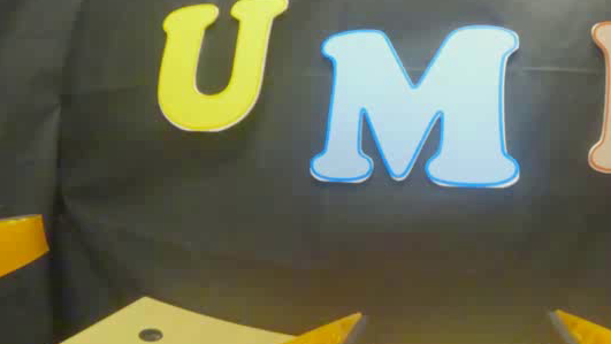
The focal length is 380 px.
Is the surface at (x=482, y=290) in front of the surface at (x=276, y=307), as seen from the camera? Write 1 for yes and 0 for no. 1
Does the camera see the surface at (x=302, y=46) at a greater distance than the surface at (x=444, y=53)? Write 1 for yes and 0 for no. 1
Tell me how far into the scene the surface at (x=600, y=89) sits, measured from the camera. 18.8 inches.
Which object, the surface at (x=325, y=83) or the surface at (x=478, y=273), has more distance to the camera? The surface at (x=325, y=83).
